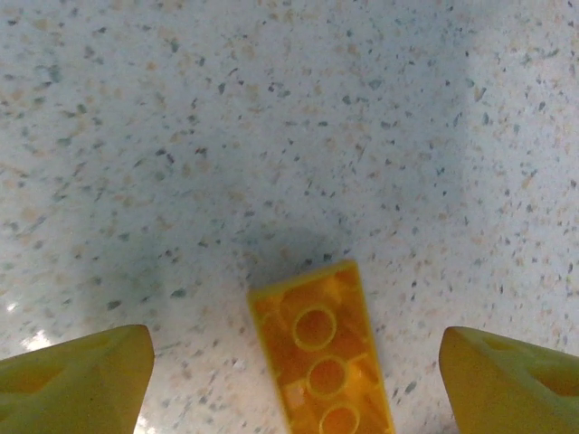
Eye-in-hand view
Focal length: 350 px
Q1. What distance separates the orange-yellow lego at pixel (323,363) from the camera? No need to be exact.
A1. 10 centimeters.

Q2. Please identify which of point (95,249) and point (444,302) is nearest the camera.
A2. Point (95,249).

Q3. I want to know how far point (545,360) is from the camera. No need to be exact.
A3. 7 centimeters.

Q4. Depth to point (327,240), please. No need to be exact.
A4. 12 centimeters.

